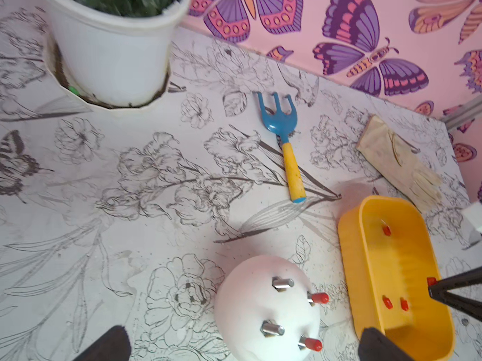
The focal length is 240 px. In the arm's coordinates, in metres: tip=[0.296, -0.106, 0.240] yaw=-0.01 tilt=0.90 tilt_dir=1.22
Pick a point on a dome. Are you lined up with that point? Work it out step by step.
Dome: pixel (248, 303)
Going straight down, the gripper lands at: (173, 315)
Gap right in the picture ≈ 0.061 m
Gap up in the picture ≈ 0.013 m
Picture right, in the arm's axes = (cos(yaw), sin(yaw)) = (cos(-0.01), sin(-0.01)) = (1.000, -0.010)
Picture up, in the arm's axes = (-sin(yaw), cos(yaw)) = (0.010, 1.000)
Move = gap right · picture right + gap up · picture up = 0.061 · (1.000, -0.010) + 0.013 · (0.010, 1.000) = (0.061, 0.012) m
Goal = tip + move = (0.296, -0.106) + (0.061, 0.012) = (0.357, -0.094) m
Distance to move = √(0.061² + 0.012²) = 0.062 m
Lined up (within 0.02 m)? 0.062 ≥ 0.02, so no
